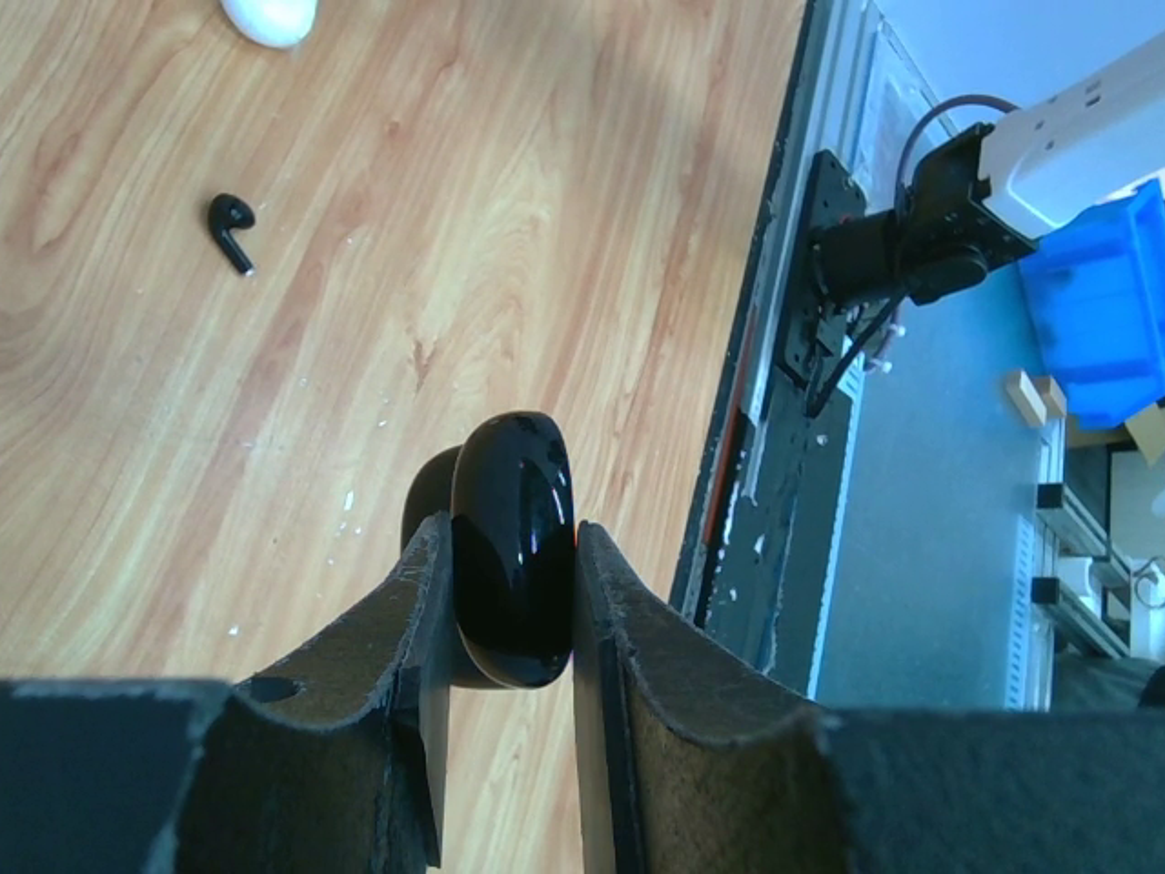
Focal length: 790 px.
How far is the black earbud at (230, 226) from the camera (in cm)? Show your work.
True size ≈ 2.6 cm
Edge pixels: (229, 262), (232, 195)
Apparent size = sqrt((232 - 229)^2 + (262 - 195)^2) = 67 px
Distance from the camera = focal length * true size / apparent size = 790 * 2.6 / 67 = 30.7 cm
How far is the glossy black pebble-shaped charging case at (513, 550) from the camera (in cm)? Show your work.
True size ≈ 5.0 cm
Edge pixels: (508, 414), (518, 687)
Apparent size = sqrt((518 - 508)^2 + (687 - 414)^2) = 273 px
Distance from the camera = focal length * true size / apparent size = 790 * 5.0 / 273 = 14.5 cm
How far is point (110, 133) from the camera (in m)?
0.29
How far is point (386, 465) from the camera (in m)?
0.35
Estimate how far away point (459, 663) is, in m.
0.14
